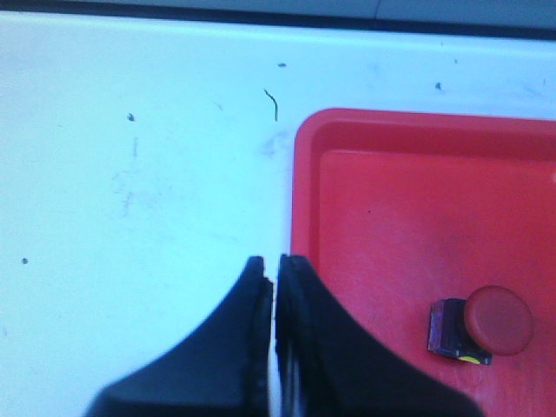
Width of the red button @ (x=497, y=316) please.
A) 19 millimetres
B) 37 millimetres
B
